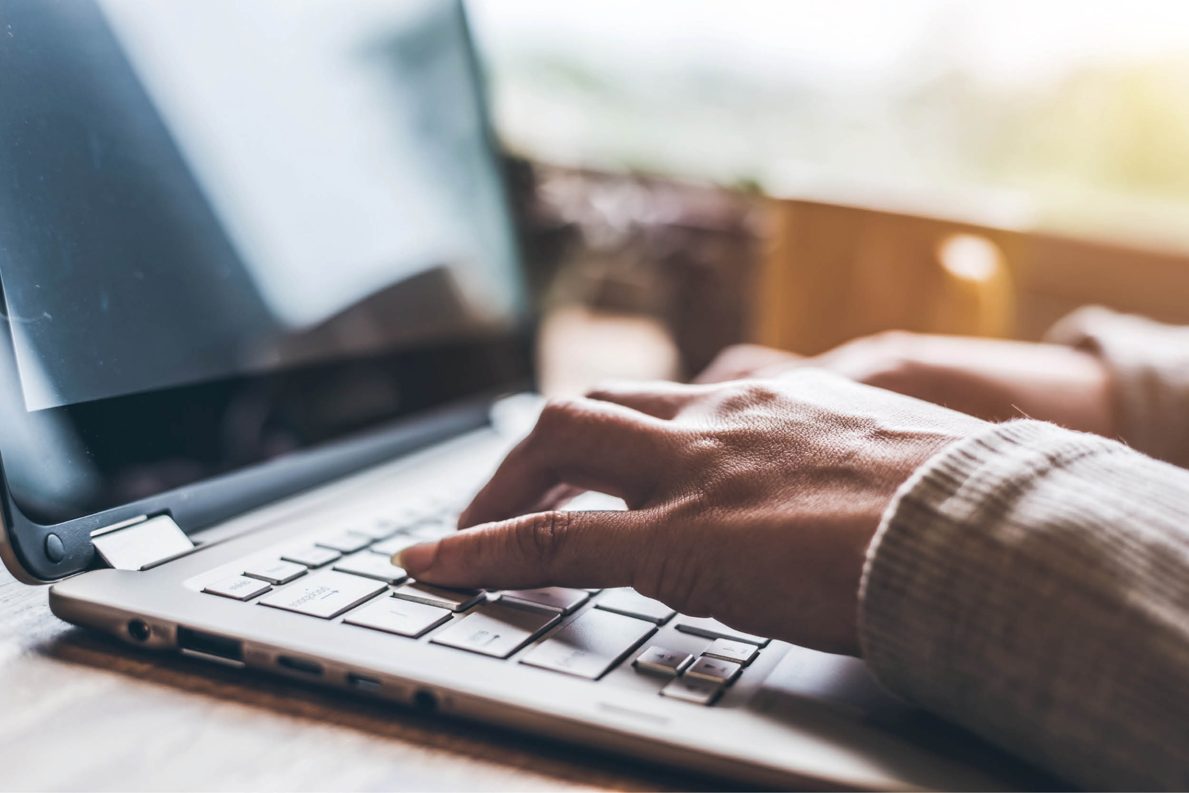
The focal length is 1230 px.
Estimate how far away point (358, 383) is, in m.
0.308
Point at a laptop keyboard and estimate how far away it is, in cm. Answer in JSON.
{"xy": [488, 616], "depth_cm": 21.3}
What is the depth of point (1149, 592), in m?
0.176
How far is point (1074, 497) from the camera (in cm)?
18.4
